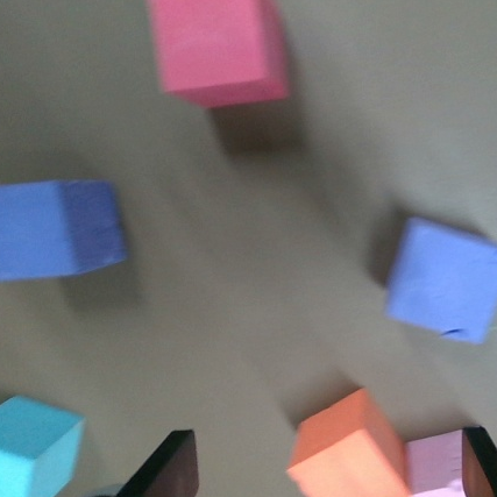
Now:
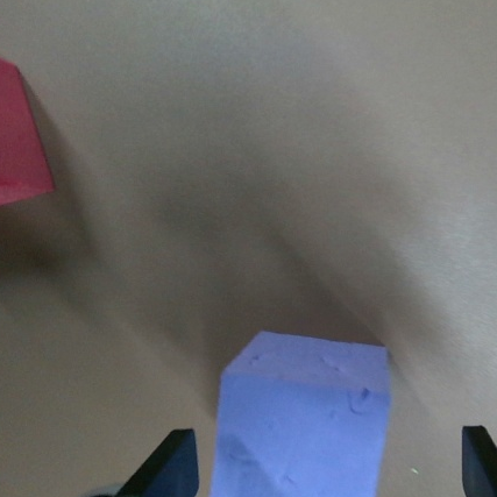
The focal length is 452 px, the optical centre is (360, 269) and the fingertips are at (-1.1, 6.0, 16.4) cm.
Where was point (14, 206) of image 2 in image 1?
[263, 104]
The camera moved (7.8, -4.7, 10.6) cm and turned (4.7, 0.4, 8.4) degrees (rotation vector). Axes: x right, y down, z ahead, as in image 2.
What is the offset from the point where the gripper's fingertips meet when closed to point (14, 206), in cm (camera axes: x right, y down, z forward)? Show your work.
Match in image 1: (263, 104)
Lens distortion: small
Corrected for the turn = (263, 104) rotated by (-4.7, -0.4, -8.4) degrees = (242, 160)
Shift in x = 242 - 14 = 228 px
Pixels from centre = 242 - 360 = -118 px
Depth = (focal length * move right - pixels from centre * move ahead) / shift = (452 * 7.8 - (-118) * 10.6) / 228 = (3525.6 - (-1250.8)) / 228 = 4776.4 / 228 = 20.9 cm
Right of the camera: about -16.2 cm
Down from the camera: about -3.0 cm
From the fingertips = (right, down, depth) - fingertips = (-16.2, -3.0, 20.9) - (-1.1, 6.0, 16.4) = (-15.1, -9.0, 4.5) cm
If I closed now, would that point be between the fingertips? no
